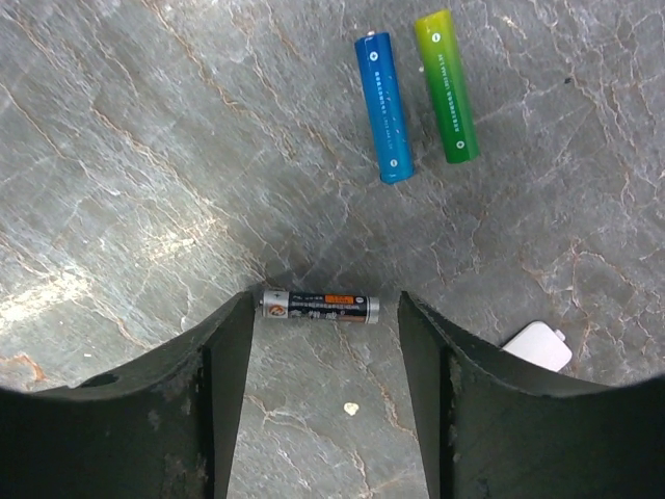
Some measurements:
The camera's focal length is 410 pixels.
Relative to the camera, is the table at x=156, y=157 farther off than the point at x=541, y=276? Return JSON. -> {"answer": false}
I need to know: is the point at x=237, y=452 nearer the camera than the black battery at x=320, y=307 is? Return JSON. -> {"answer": false}
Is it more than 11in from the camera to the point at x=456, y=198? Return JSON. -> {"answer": false}
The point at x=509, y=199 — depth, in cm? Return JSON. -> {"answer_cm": 14.1}
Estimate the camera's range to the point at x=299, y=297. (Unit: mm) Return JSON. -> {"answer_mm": 147}
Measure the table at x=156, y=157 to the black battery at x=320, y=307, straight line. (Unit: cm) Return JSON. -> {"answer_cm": 7.5}
